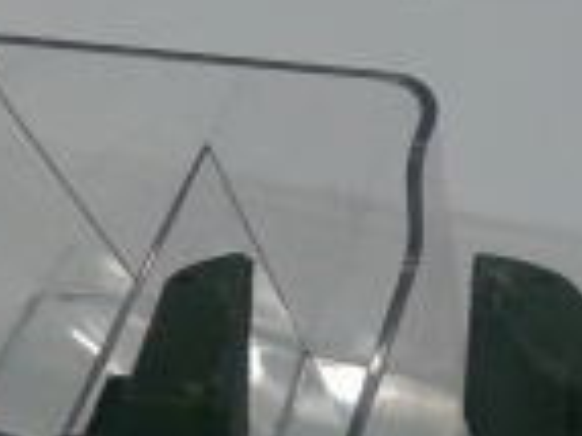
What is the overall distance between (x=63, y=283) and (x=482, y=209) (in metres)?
0.11

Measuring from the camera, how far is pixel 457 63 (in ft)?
0.84

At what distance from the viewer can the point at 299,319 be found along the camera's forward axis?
217mm

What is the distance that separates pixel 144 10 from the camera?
0.991ft

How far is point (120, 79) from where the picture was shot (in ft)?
0.47

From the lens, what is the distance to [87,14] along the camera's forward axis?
0.31 m

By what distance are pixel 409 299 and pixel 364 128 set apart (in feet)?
0.13

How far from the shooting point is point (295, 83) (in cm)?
12.8

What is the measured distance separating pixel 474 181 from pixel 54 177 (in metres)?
0.11

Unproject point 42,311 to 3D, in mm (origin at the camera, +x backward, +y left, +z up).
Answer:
(-238, 67, -26)

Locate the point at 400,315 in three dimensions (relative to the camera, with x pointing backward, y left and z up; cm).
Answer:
(-9.6, -1.2, -1.1)

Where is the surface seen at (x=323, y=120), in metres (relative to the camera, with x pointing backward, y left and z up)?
(-0.132, -0.005, 0.014)

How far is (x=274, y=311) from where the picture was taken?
0.720 feet

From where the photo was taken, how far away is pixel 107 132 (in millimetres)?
157

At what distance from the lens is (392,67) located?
0.854 feet

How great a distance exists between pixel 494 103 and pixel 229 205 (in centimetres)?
11.1

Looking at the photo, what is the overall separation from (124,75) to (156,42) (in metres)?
0.15
